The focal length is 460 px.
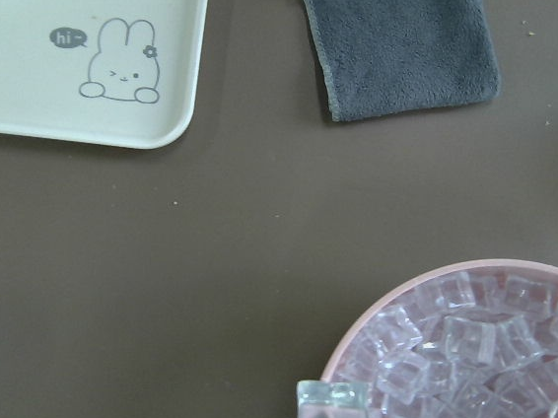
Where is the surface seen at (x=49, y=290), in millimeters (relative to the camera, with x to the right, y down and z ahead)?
(-166, 59, 337)

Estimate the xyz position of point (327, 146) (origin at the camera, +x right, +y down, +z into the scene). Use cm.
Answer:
(3.6, -4.6, 33.4)

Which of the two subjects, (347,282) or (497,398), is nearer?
(497,398)

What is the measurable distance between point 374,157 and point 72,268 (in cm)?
23.4

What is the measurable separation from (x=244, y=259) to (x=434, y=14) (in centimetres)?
22.6

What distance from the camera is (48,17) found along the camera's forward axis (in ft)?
1.148

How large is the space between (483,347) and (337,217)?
12.7 centimetres

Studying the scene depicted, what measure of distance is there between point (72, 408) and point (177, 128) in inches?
8.39

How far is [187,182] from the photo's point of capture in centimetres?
33.7

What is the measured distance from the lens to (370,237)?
328mm

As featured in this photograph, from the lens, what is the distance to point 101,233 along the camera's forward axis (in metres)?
0.338

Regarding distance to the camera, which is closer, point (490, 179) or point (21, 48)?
point (490, 179)

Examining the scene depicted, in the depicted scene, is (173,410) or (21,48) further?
(21,48)

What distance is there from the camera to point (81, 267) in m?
0.337

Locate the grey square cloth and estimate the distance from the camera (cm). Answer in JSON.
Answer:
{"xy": [401, 34], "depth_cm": 32.6}

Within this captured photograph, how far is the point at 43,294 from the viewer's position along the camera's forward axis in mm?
337

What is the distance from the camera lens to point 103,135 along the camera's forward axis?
1.113 feet

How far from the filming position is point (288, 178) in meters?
0.334
